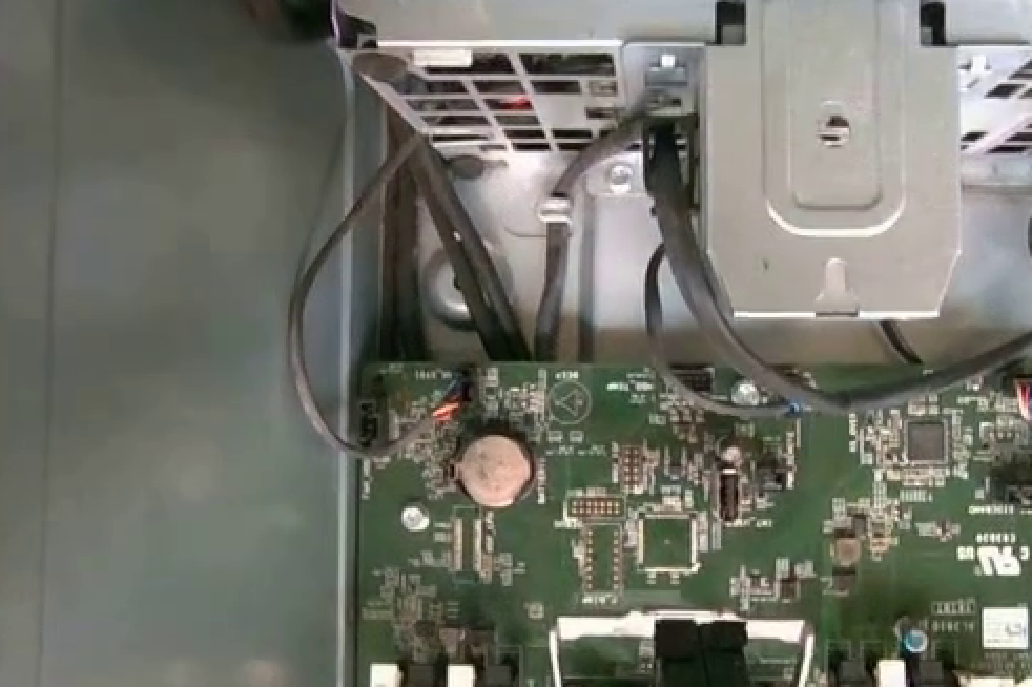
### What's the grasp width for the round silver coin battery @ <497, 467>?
0.02 meters.

